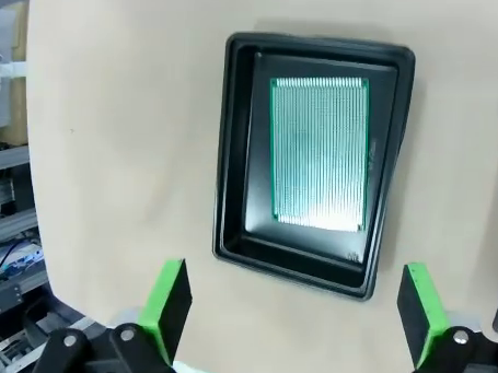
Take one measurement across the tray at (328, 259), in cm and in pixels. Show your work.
True span ~ 13.3 cm
Opposite edges: (219, 149), (392, 174)
Span in pixels = sqrt((392 - 219)**2 + (174 - 149)**2) = 175 px
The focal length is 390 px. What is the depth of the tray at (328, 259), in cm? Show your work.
Depth = focal length * true span / span in pixels = 390 * 13.3 / 175 = 29.6 cm
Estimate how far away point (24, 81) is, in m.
1.286
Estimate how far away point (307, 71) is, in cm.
29.8
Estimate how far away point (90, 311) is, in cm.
48.1
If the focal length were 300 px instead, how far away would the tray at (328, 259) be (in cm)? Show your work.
Depth = focal length * true span / span in pixels = 300 * 13.3 / 175 = 22.8 cm
